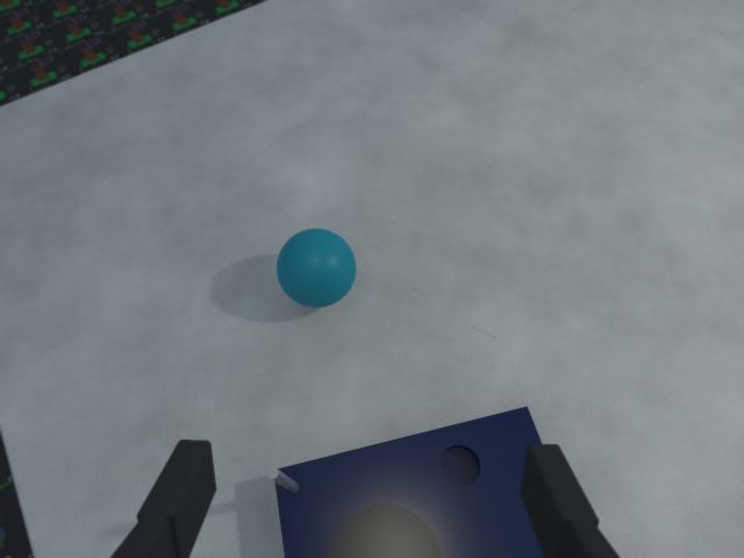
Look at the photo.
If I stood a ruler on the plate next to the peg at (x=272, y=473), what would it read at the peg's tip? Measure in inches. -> around 1.8 inches
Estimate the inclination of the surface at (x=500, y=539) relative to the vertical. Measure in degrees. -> around 90°
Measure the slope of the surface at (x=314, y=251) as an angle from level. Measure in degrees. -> around 9°
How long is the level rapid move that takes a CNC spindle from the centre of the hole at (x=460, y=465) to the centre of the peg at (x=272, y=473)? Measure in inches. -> around 2.9 inches
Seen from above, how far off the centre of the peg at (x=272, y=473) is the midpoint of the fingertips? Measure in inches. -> around 1.4 inches
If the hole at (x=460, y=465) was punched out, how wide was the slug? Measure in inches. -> around 0.7 inches
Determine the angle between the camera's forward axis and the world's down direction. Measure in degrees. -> around 29°
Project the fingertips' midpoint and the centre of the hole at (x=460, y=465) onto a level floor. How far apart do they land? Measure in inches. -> around 1.6 inches
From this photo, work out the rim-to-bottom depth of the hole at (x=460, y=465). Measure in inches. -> around 0.3 inches
